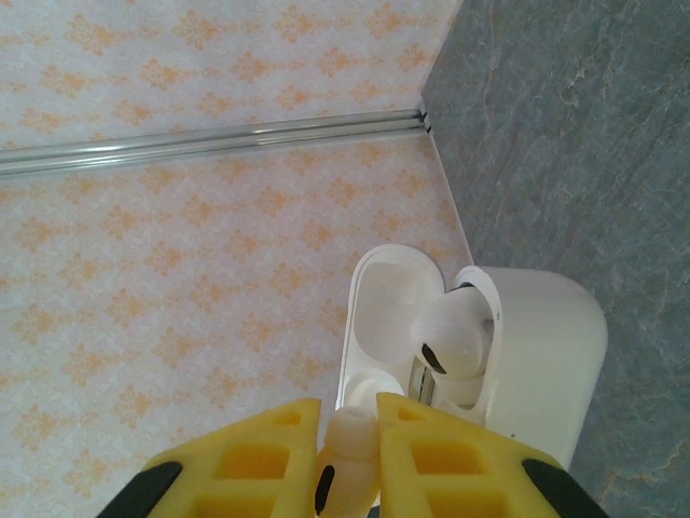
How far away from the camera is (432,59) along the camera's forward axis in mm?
666

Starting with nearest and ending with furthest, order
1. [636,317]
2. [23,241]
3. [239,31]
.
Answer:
1. [636,317]
2. [239,31]
3. [23,241]

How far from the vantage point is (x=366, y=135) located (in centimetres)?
78.0

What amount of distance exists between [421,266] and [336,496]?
1.96 inches

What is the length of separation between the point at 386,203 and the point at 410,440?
0.70m

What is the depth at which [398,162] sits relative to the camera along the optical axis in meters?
0.78

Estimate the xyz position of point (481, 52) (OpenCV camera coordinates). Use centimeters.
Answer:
(16.8, -25.8, 53.1)

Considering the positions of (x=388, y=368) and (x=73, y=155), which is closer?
(x=388, y=368)

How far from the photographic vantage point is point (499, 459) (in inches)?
2.51

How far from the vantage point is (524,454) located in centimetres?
6.5

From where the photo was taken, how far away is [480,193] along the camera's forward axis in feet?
1.94

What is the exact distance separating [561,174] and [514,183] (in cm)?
8.2

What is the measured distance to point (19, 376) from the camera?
58.6cm

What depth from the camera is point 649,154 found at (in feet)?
1.09

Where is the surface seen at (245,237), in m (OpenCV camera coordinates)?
(-0.172, -0.029, 0.696)

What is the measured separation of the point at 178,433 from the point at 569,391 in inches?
24.66

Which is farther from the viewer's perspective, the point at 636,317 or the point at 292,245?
the point at 292,245
